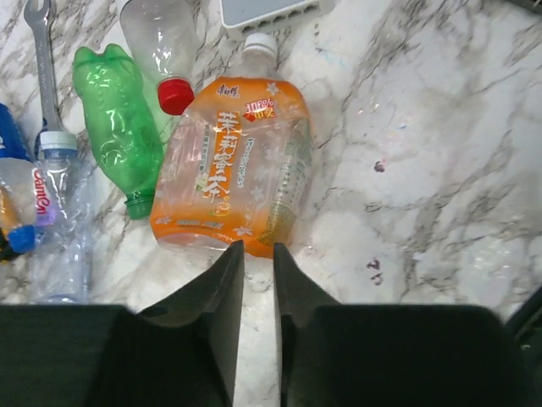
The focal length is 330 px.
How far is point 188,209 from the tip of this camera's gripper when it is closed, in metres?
0.122

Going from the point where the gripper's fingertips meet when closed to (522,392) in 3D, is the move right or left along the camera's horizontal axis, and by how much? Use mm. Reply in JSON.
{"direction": "right", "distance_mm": 29}

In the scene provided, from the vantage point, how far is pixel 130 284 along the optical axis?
1.078 feet

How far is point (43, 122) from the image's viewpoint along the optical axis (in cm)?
38.1

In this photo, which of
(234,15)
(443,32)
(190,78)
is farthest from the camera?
(190,78)

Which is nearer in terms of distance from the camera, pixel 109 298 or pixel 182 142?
pixel 182 142

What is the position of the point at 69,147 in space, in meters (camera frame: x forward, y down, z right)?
(0.335, -0.062, -0.208)

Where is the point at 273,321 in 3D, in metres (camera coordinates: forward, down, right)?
(0.283, 0.097, 0.000)

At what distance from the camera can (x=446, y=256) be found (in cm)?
25.0

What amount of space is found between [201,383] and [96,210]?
1.100 ft

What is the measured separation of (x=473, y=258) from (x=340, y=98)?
0.166 meters

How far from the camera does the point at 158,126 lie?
1.110 ft

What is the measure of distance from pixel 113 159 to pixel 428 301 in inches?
11.17

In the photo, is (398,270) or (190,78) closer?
(398,270)

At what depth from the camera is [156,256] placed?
32.4 centimetres

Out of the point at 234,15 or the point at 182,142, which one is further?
the point at 234,15

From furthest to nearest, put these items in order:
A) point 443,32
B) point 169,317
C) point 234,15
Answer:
point 234,15
point 443,32
point 169,317

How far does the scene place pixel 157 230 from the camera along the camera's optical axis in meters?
0.253

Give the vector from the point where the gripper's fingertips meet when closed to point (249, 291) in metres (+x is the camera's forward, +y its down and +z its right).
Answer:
(0.143, 0.055, -0.015)

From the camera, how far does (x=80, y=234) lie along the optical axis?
35.2 cm

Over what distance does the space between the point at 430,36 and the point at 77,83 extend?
12.18 inches

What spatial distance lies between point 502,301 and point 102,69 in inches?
14.81

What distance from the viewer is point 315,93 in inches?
11.61

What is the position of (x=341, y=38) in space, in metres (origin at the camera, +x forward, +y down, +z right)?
(0.294, -0.150, 0.060)

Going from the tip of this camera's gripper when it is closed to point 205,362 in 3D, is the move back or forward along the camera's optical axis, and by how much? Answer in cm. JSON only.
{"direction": "back", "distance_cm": 8.1}

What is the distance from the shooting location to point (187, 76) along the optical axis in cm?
32.1

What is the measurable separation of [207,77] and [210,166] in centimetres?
12.1
